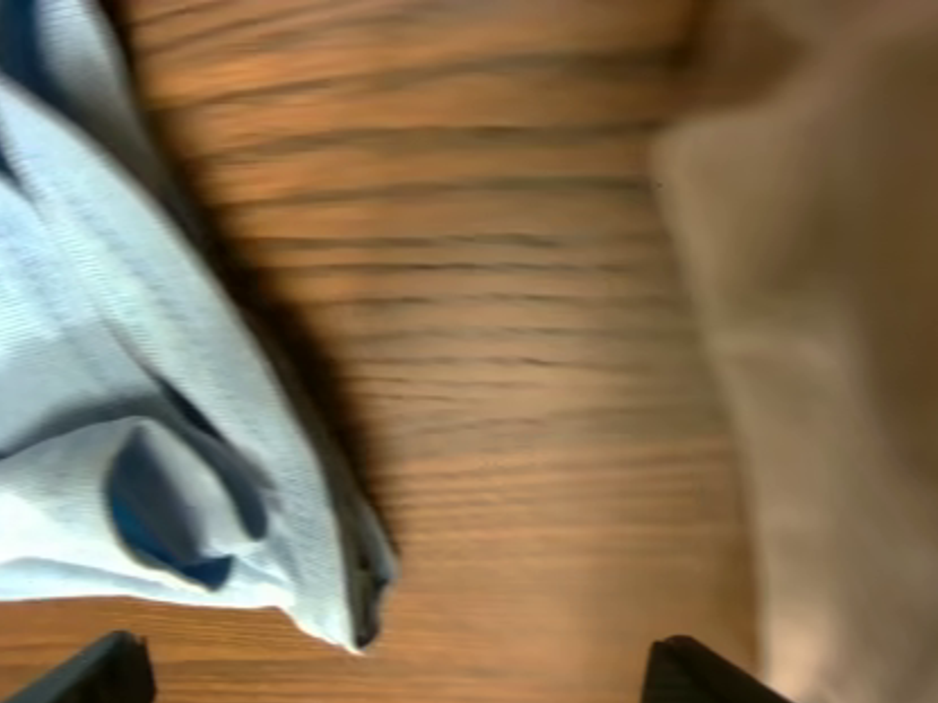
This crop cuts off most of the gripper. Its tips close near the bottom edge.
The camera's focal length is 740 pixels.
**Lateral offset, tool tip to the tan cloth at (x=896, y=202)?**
Right by 6.1cm

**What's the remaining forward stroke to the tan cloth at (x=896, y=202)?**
2.0cm

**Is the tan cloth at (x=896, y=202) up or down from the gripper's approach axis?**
Up

